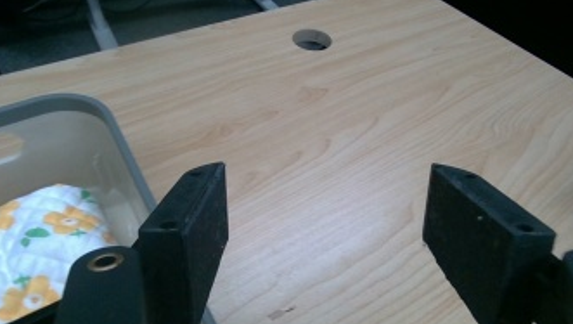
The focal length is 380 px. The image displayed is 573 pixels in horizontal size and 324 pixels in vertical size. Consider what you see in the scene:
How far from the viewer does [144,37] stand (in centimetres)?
159.9

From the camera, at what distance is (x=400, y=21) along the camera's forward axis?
1.719 ft

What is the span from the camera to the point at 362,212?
30.9 cm

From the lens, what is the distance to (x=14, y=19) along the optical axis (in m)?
1.31

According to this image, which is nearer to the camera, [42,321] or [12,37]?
[42,321]

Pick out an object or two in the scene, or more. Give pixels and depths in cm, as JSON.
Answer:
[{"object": "cloth", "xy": [12, 241], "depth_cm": 21.9}]

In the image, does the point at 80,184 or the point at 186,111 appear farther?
the point at 186,111

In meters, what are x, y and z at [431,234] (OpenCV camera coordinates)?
(0.039, 0.020, 0.100)

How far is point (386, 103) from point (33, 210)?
330 millimetres

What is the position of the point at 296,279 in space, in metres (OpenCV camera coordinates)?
(0.007, 0.084, 0.266)

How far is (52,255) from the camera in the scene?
0.21m

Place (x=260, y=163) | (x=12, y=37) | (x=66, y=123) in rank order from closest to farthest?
(x=66, y=123)
(x=260, y=163)
(x=12, y=37)

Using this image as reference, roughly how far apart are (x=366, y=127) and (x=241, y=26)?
22.0 centimetres

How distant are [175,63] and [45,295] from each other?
0.28 m

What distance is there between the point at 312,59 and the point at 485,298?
398 millimetres

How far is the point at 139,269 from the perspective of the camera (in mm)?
65

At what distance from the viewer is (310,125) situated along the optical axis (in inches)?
14.63

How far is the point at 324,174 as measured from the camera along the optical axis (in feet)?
1.09
